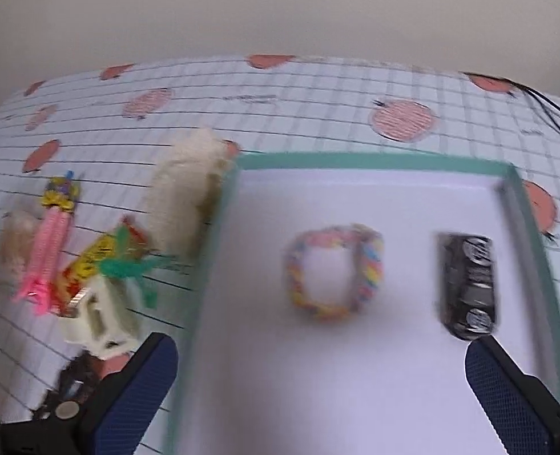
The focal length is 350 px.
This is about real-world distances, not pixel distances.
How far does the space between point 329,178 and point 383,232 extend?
64 mm

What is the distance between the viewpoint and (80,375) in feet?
0.677

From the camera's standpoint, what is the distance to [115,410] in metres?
0.066

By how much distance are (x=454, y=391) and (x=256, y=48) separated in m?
0.480

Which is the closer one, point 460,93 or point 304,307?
point 304,307

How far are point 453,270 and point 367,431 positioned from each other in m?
0.115

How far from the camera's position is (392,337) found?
0.200 meters

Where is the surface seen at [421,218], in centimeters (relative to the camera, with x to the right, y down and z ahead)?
(10.5, -0.7, 24.7)

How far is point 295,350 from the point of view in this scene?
20.6 centimetres

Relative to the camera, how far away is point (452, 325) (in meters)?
0.191

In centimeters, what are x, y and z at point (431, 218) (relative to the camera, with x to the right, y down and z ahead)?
(11.2, -0.7, 24.5)

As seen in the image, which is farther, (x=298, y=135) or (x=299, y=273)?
(x=298, y=135)

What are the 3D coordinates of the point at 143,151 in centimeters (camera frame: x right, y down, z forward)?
(-14.9, -8.2, 35.7)

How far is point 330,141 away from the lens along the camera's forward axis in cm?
31.6

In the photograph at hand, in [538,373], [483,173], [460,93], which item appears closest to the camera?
[538,373]

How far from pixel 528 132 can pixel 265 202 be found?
283 mm

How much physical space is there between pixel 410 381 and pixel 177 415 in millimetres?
138

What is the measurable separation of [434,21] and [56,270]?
477 mm

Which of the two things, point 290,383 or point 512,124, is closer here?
point 290,383

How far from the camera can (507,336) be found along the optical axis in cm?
18.5

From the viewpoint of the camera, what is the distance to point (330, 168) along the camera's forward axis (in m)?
0.274

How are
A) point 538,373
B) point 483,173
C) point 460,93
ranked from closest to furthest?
point 538,373, point 483,173, point 460,93

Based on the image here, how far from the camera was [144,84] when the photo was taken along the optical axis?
0.458 meters
